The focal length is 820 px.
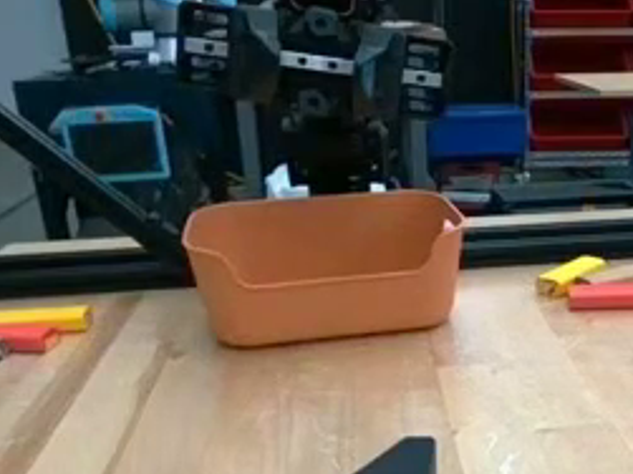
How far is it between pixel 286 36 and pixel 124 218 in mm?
247

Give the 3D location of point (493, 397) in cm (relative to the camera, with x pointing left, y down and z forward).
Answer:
(-10.9, 9.9, 49.2)

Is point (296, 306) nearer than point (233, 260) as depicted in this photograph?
Yes

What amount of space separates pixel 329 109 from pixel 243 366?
18.7 centimetres

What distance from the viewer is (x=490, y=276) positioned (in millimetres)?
720

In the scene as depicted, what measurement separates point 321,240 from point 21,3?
5.038 m

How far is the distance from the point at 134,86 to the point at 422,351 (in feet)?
7.379

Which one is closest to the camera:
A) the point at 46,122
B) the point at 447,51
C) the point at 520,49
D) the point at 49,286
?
the point at 447,51

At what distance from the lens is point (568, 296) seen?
624 millimetres

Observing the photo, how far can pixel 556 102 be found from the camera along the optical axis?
3.730 m

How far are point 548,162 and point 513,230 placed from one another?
10.257ft

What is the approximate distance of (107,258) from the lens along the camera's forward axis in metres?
0.794

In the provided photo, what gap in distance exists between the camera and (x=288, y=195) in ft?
2.397

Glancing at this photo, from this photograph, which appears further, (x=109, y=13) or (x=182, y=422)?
(x=109, y=13)

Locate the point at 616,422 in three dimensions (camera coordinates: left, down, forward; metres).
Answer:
(-0.174, 0.107, 0.446)

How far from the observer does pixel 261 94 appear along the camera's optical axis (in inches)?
21.94

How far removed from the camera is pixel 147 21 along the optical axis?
280.9 cm

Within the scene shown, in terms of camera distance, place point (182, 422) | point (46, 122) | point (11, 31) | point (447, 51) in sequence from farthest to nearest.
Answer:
point (11, 31) > point (46, 122) > point (447, 51) > point (182, 422)

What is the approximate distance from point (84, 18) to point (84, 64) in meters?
2.208

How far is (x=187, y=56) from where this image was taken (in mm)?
594

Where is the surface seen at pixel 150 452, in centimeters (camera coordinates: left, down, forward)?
(9.1, 12.2, 47.5)

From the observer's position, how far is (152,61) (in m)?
2.702

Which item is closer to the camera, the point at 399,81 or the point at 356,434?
the point at 356,434
